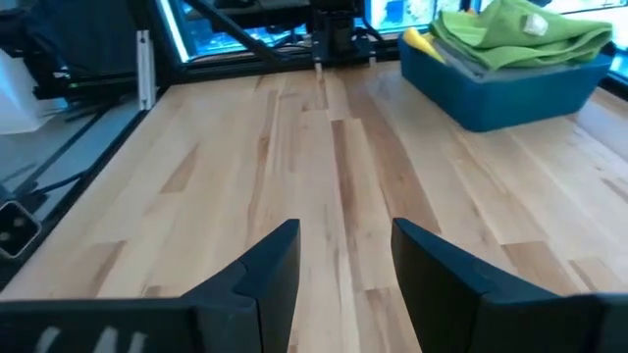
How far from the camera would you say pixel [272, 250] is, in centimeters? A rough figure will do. 8
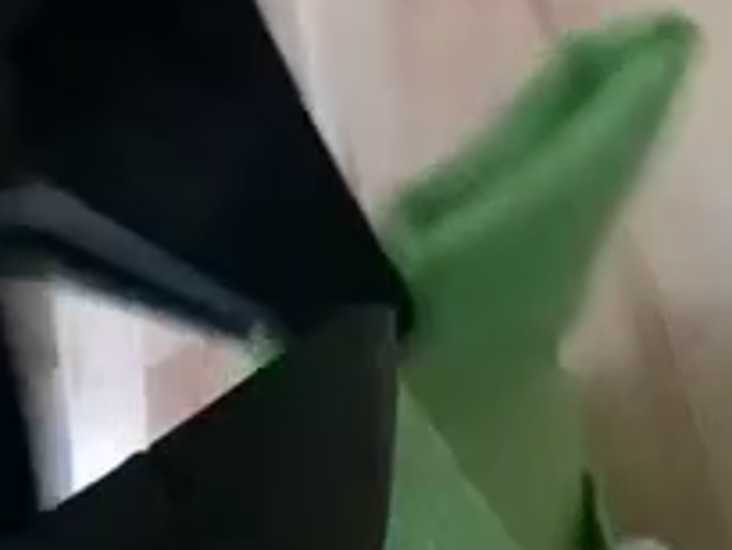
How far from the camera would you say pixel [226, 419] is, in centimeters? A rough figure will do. 8
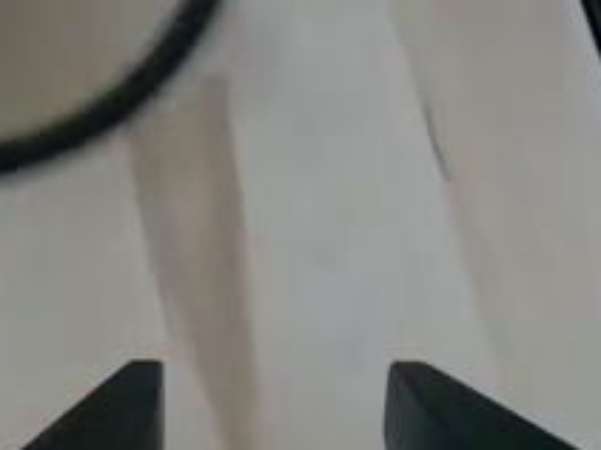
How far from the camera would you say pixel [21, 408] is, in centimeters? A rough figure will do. 25
